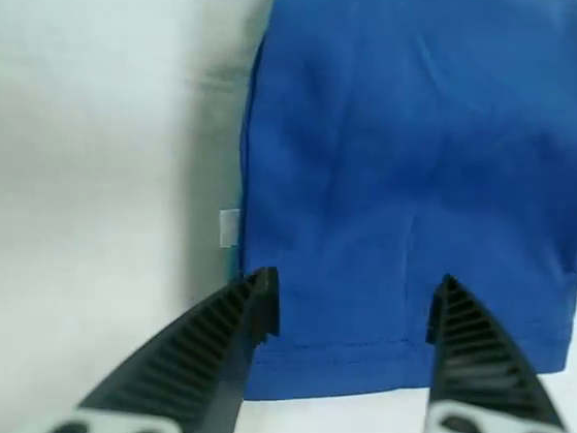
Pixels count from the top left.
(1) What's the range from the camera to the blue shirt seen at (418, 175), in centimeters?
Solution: Looks like 16.4 centimeters.
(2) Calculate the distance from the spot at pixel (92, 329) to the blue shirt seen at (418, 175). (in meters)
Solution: Straight line: 0.144 meters.
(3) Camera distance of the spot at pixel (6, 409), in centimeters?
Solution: I'd estimate 19.0 centimeters.
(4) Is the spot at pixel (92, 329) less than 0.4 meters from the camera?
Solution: yes
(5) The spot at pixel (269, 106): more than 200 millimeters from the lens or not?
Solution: no
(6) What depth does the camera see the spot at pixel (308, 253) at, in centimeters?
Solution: Depth: 16.7 centimeters.
